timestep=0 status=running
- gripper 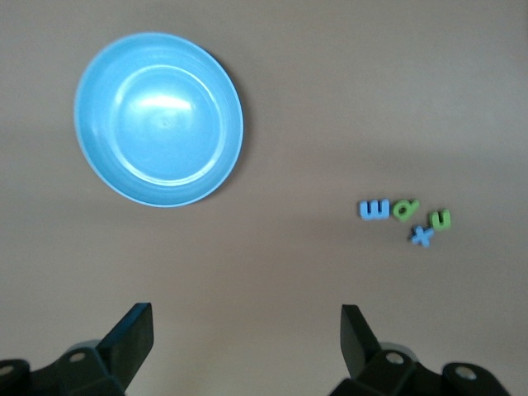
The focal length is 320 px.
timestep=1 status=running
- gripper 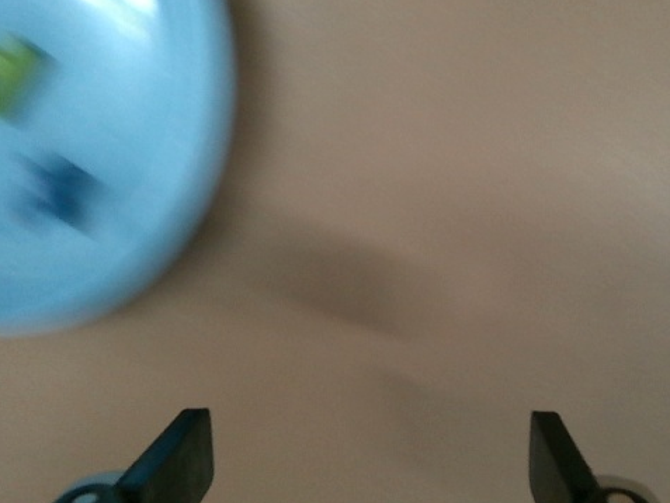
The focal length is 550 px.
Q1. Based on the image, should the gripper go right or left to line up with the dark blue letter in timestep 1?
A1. Left

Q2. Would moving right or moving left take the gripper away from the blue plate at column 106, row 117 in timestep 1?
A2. Right

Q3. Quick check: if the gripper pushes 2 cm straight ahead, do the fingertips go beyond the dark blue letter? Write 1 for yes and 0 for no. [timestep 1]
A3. 0

